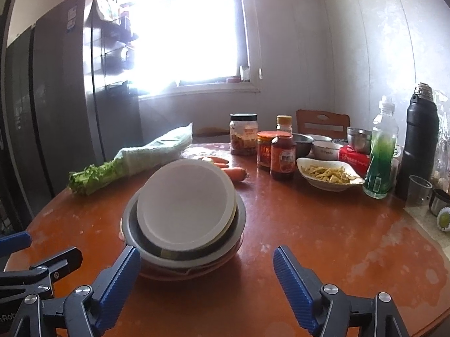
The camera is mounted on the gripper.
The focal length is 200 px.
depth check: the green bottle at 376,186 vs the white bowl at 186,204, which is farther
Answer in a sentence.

Between the green bottle at 376,186 and the white bowl at 186,204, the one lying at greater depth is the green bottle.

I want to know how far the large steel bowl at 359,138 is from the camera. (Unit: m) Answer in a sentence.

The distance between the lens and the large steel bowl at 359,138 is 0.423 metres.

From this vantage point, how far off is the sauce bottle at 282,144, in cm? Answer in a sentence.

The range from the camera to the sauce bottle at 282,144 is 43.6 centimetres.

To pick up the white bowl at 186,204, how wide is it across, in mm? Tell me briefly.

The white bowl at 186,204 is roughly 109 millimetres across.

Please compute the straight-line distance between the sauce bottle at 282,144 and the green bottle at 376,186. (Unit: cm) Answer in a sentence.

The straight-line distance between the sauce bottle at 282,144 and the green bottle at 376,186 is 24.7 centimetres.

